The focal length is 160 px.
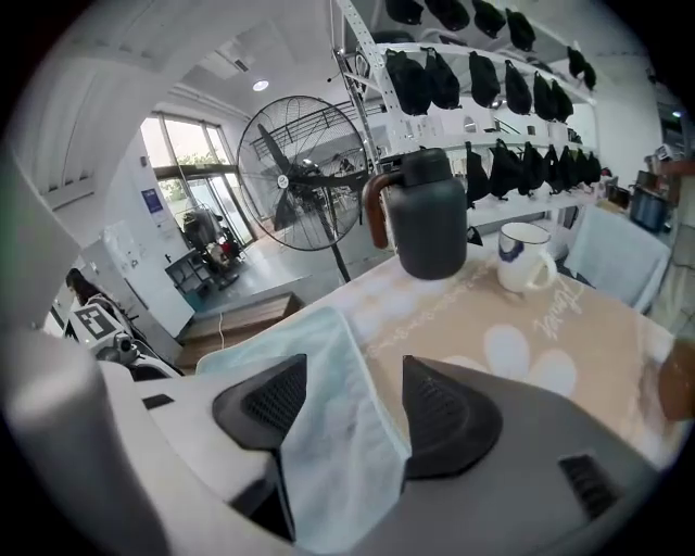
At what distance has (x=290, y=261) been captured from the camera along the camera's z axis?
6.859ft

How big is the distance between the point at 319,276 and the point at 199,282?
2.54m

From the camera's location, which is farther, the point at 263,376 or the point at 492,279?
the point at 492,279

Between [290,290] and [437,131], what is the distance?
5.442 feet

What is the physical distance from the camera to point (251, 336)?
1358 millimetres

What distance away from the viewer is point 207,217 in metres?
2.54

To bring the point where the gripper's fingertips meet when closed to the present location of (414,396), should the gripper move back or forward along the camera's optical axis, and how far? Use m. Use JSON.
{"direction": "back", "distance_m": 0.033}

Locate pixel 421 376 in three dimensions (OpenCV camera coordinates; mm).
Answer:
(34, 49, 68)

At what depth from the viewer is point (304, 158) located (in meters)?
0.67

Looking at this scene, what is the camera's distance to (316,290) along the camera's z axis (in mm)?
1627

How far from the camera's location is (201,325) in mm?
1649

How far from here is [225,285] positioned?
231.0cm

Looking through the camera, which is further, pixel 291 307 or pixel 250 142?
pixel 291 307

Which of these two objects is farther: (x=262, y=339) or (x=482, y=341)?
(x=262, y=339)

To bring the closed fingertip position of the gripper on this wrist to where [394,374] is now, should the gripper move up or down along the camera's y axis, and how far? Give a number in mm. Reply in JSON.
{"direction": "down", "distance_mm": 70}

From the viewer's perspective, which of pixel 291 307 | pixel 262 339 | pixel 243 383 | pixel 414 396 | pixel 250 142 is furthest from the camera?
pixel 291 307

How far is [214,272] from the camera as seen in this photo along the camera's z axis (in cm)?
263.5

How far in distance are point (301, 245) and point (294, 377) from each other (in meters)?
0.95

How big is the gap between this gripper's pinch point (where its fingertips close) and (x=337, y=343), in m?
0.15

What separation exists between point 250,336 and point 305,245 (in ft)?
3.60

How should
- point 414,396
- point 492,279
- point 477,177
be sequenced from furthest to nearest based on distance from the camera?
1. point 477,177
2. point 492,279
3. point 414,396

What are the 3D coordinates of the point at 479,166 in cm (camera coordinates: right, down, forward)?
(50.1, -42.2, 46.7)

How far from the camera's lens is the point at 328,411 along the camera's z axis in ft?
0.53

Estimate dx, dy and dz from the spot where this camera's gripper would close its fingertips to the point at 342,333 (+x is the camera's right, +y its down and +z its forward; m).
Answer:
(-0.006, 0.043, 0.150)

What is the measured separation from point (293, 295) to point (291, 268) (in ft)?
1.33

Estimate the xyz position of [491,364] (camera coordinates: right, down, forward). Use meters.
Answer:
(0.165, 0.105, 0.141)

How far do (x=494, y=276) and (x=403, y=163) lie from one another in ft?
0.82
